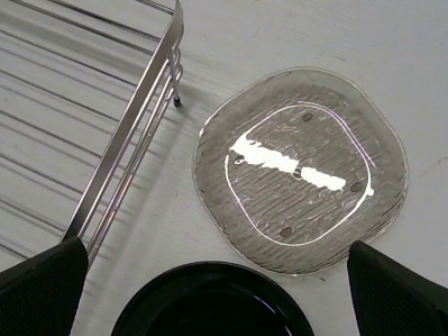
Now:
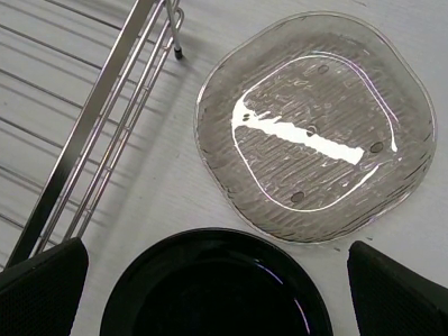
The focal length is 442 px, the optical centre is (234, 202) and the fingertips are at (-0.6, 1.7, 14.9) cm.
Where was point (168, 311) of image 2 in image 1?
out of view
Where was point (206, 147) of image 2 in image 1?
[203, 187]
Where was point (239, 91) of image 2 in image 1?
[232, 136]
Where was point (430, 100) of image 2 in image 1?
[402, 146]
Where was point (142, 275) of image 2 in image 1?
[145, 305]
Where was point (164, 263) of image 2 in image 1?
[166, 294]
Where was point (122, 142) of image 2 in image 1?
[127, 182]
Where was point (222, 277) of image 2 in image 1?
[220, 306]
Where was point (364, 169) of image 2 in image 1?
[346, 206]
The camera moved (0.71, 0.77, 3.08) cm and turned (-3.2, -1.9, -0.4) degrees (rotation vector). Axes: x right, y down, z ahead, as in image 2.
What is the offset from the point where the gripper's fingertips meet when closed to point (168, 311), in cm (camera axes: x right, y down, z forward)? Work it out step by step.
Match in image 1: out of view, so can't triangulate
Estimated depth ~ 28.6 cm
Right of the camera = (x - centre x) * depth / focal length = (168 - 234) * 28.6 / 442 = -4.3 cm
Down from the camera = (y - centre y) * depth / focal length = (311 - 202) * 28.6 / 442 = 7.1 cm
Offset = (right, down, depth) - fingertips = (-4.3, 7.1, 28.6) - (-0.6, 1.7, 14.9) = (-3.7, 5.4, 13.7) cm
Between the fingers? no
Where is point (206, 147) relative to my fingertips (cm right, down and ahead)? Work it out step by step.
Match in image 1: (203, 187)
Lens distortion: small
Without the rotation = (203, 187) rotated by (3.2, 1.9, 0.4) degrees = (218, 162)
Shift in y = 162 - 147 = 15 px
Pixels from centre = 162 - 202 = -40 px
Depth = (focal length * move down - pixels from centre * move ahead) / shift = (442 * 0.77 - (-40) * 3.08) / 15 = (340.34 - (-123.2)) / 15 = 463.54 / 15 = 30.9 cm
Right of the camera = (x - centre x) * depth / focal length = (206 - 234) * 30.9 / 442 = -2.0 cm
Down from the camera = (y - centre y) * depth / focal length = (147 - 202) * 30.9 / 442 = -3.8 cm
Offset = (right, down, depth) - fingertips = (-2.0, -3.8, 30.9) - (-0.6, 1.7, 14.9) = (-1.4, -5.5, 16.0) cm
Between the fingers? no
